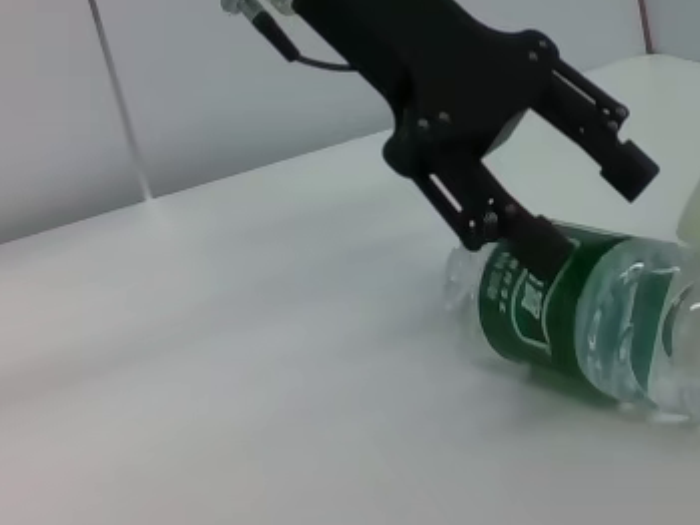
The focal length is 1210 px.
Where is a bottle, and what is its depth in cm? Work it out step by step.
Pixel: (672, 331)
Endpoints: (643, 406), (684, 246)
Span in pixels = √((684 - 643)² + (406 - 246)²) = 165 px
Real span ≈ 5.8 cm
Depth = focal length · real span / span in pixels = 1210 · 5.8 / 165 = 42.5 cm
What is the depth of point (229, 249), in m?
0.712
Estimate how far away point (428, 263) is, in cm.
62.9
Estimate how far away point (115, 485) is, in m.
0.473
